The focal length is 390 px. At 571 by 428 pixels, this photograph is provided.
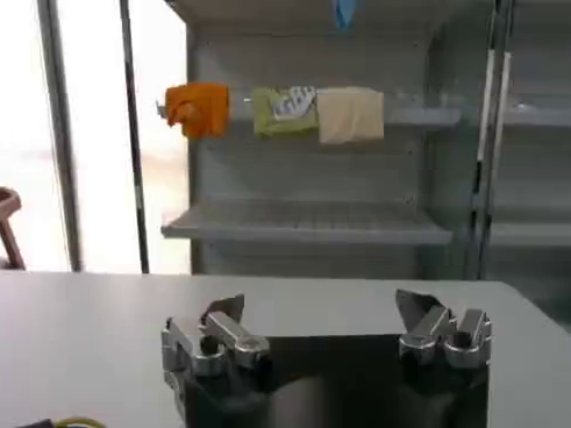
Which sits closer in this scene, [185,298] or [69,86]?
[185,298]

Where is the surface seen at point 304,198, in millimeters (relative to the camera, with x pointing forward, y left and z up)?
(1552, -77, 62)

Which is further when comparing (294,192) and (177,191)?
(177,191)

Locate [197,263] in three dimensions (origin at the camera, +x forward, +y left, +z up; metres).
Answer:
(1.625, 0.364, -0.206)

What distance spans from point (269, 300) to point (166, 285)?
0.577 feet

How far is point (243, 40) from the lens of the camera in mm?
1476

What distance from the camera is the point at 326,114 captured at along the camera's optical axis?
110.8 cm

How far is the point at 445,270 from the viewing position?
4.066 ft

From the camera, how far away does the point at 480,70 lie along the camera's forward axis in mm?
981

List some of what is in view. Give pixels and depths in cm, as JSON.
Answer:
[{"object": "bare table", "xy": [77, 320], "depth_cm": 51.9}]

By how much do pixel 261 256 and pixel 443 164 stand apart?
78.6cm

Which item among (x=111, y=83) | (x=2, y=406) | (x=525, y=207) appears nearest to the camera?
(x=2, y=406)

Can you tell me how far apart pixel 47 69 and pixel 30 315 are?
1.641m

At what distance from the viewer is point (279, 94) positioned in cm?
112.7

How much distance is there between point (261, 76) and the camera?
1.497 m

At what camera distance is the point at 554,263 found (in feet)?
4.819

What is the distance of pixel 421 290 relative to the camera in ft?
1.973

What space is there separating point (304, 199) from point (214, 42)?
0.686 metres
